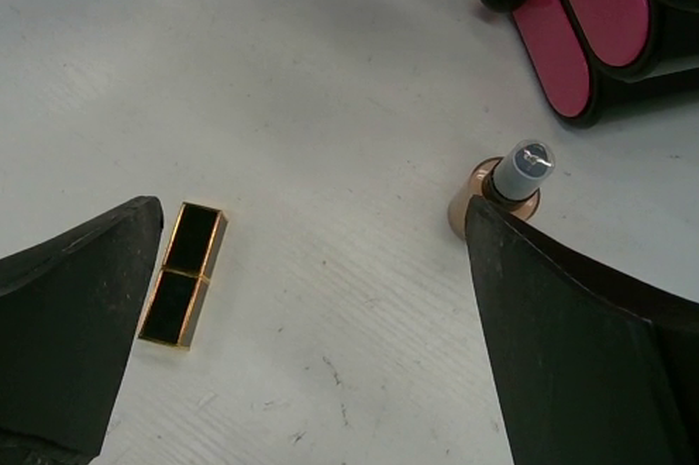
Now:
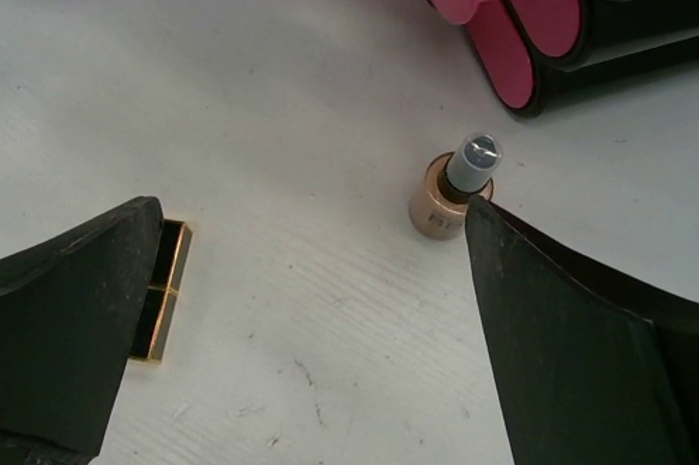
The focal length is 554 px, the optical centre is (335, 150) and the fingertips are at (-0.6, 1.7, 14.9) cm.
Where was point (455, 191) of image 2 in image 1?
[501, 198]
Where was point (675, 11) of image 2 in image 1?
out of view
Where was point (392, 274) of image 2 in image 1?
[427, 277]
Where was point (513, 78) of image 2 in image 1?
[568, 86]
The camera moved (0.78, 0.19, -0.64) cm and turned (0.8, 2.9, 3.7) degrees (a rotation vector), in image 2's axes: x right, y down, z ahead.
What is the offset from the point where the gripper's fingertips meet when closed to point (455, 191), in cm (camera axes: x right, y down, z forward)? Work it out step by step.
Match in image 1: (501, 198)
Lens distortion: small
Corrected for the turn = (501, 198) rotated by (-0.8, -2.9, -3.7) degrees = (474, 195)
Shift in x = 474 − 455 = 19 px
Pixels from centre = 474 − 335 = 139 px
Depth = (focal length × move right − pixels from centre × move ahead) ÷ shift = (554 × 0.78 − 139 × (-0.64)) ÷ 19 = (432.12 − (-88.96)) ÷ 19 = 521.08 ÷ 19 = 27.4 cm
Right of the camera = (x − centre x) × depth ÷ focal length = (455 − 335) × 27.4 ÷ 554 = 5.9 cm
Down from the camera = (y − centre y) × depth ÷ focal length = (191 − 150) × 27.4 ÷ 554 = 2.0 cm
Offset = (right, down, depth) − fingertips = (5.9, 2.0, 27.4) − (-0.6, 1.7, 14.9) = (6.5, 0.3, 12.5) cm
Between the fingers? no
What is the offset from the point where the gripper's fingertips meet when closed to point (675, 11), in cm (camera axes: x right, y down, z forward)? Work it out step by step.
Match in image 1: out of view, so can't triangulate
Depth by eye ≈ 26.3 cm
Right of the camera ≈ 16.4 cm
Down from the camera ≈ -6.7 cm
Offset = (right, down, depth) − fingertips = (16.4, -6.7, 26.3) − (-0.6, 1.7, 14.9) = (17.0, -8.4, 11.4) cm
Between the fingers? no
